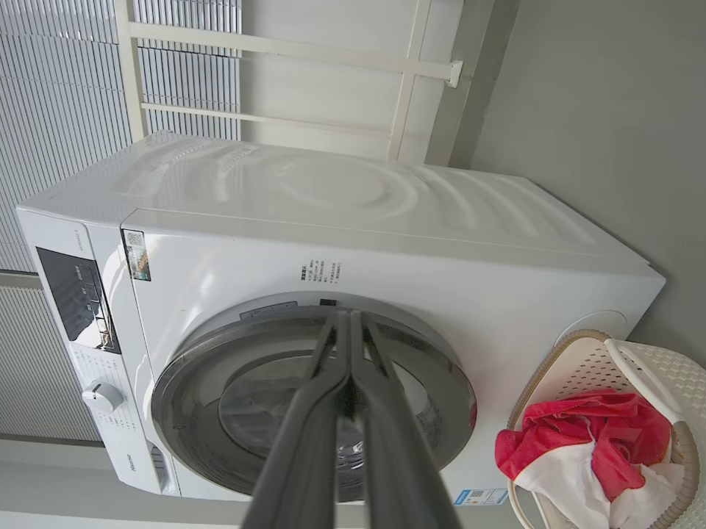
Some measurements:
The camera is separated from the point at (x=132, y=275) by 16.6 in.
The Euclidean distance from the point at (x=432, y=88) to the point at (x=132, y=157) measures 39.4 in.
In this image, the depth of the point at (x=236, y=416) is roughly 21.9 in.
